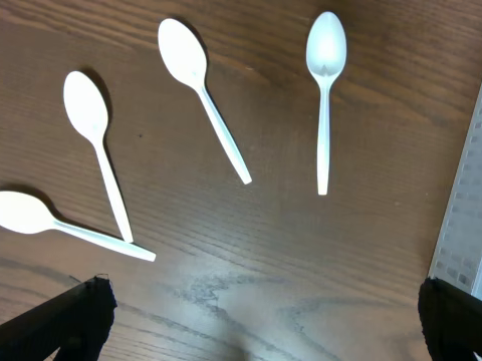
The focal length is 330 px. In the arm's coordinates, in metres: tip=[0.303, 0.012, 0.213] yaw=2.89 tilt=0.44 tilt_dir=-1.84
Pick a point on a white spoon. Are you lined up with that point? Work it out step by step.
White spoon: at (325, 41)
Spot straight below the gripper: (259, 212)
Offset right in the picture ≈ 0.060 m
Offset up in the picture ≈ 0.161 m
Picture right, in the arm's axes = (cos(yaw), sin(yaw)) = (cos(2.89), sin(2.89)) = (-0.969, 0.249)
Picture up, in the arm's axes = (-sin(yaw), cos(yaw)) = (-0.249, -0.969)
Move = offset right · picture right + offset up · picture up = 0.060 · (-0.969, 0.249) + 0.161 · (-0.249, -0.969) = (-0.098, -0.141) m
Target = tip + move = (0.303, 0.012) + (-0.098, -0.141) = (0.205, -0.129) m
Distance to move = √((-0.098)² + (-0.141)²) = 0.172 m
Lined up (within 0.02 m)? 0.172 ≥ 0.02, so no
